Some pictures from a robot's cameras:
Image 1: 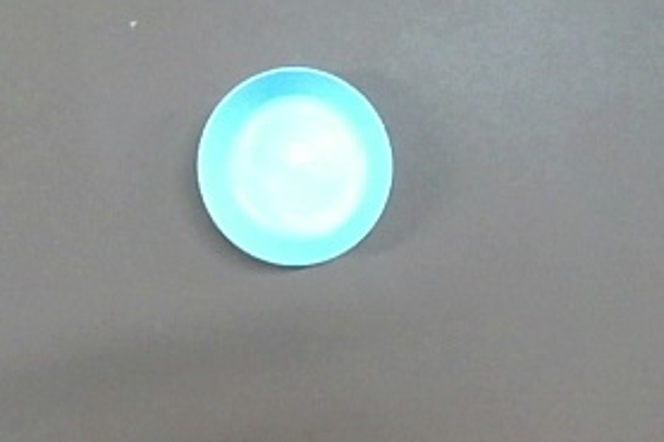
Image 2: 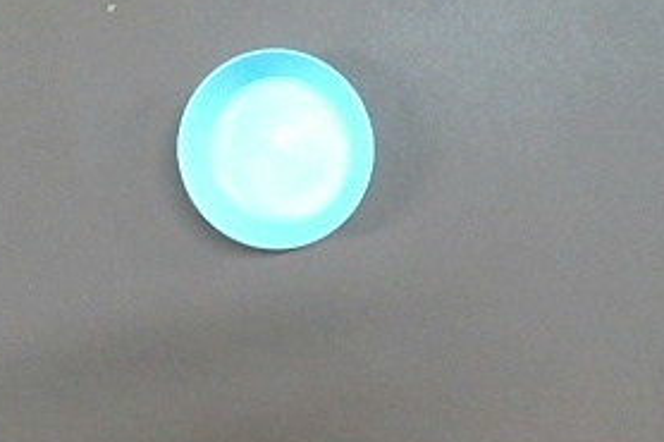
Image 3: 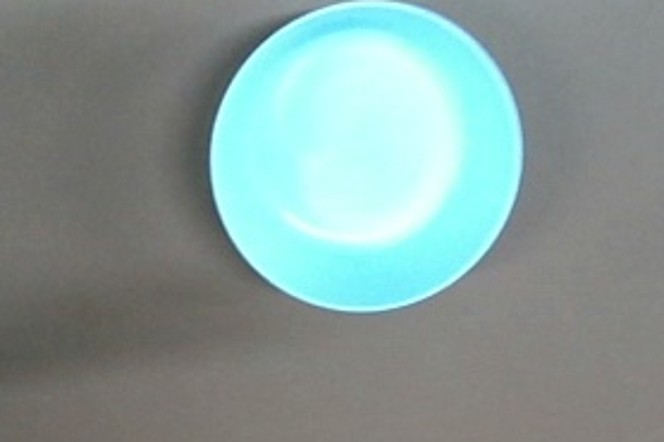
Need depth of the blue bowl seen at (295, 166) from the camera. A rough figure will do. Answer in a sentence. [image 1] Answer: The camera is 60 cm from the blue bowl seen at (295, 166).
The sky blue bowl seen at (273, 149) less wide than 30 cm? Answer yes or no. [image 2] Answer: Yes
